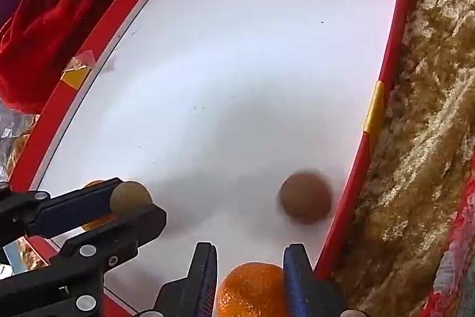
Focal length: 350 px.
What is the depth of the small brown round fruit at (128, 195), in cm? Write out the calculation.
Real size ≈ 2.1 cm
Edge pixels: (109, 205), (146, 188)
Apparent size = √((146 - 109)² + (205 - 188)²) = 41 px
Depth = focal length · real size / apparent size = 350 · 2.1 / 41 = 17.9 cm
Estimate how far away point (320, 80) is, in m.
0.182
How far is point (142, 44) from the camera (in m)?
0.282
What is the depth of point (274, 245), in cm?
15.7
